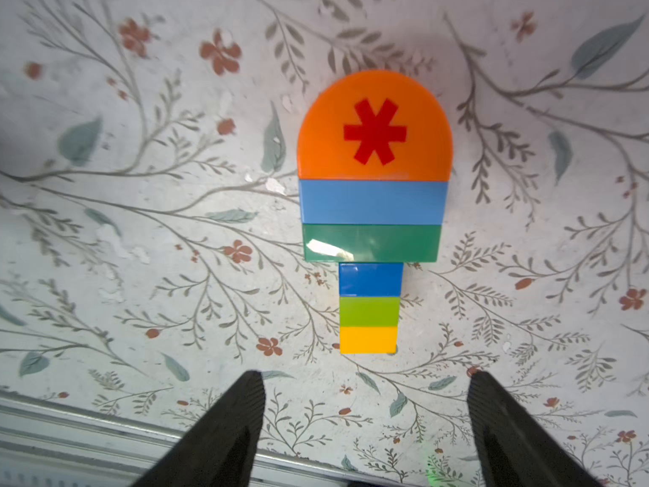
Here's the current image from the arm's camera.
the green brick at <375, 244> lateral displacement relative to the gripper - 0.3 centimeters right
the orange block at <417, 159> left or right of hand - Right
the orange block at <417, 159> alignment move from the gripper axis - 2.0 centimeters right, 6.0 centimeters up
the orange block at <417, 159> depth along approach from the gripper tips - 5.0 centimeters
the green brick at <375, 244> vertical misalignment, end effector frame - 2.6 centimeters up
